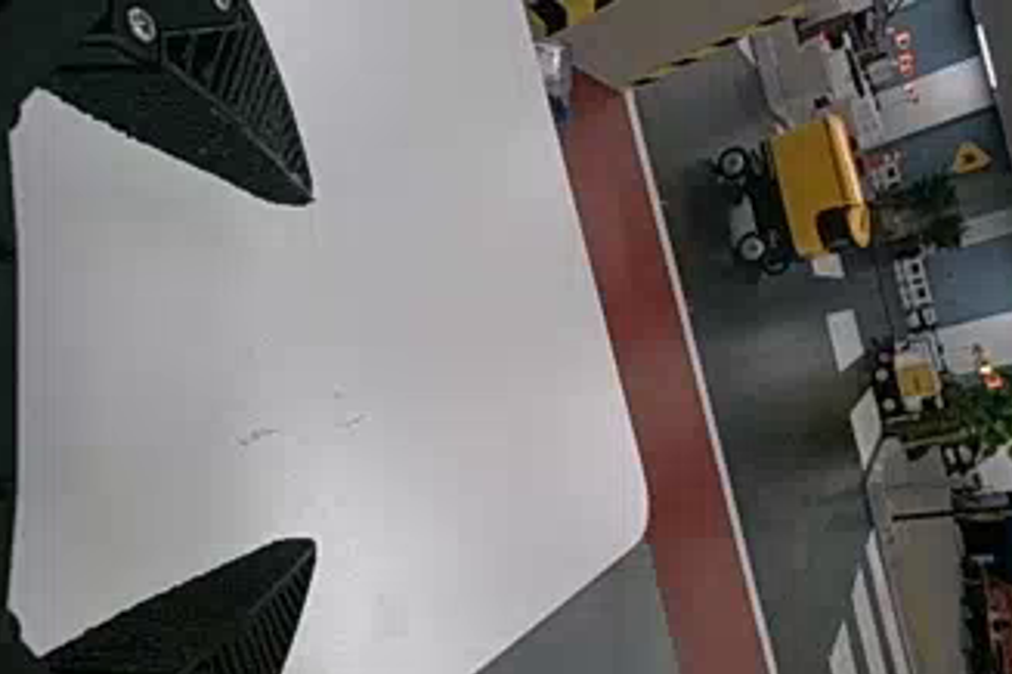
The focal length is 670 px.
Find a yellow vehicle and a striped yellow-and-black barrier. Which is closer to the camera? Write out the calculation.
Yellow vehicle: pixel (800, 205), depth ≈ 383.9 cm
Striped yellow-and-black barrier: pixel (682, 63), depth ≈ 280.9 cm
Depths: 280.9 < 383.9
Closer to the camera: striped yellow-and-black barrier
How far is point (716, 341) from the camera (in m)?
3.48
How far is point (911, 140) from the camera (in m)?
11.33
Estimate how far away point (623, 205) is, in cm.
284.4
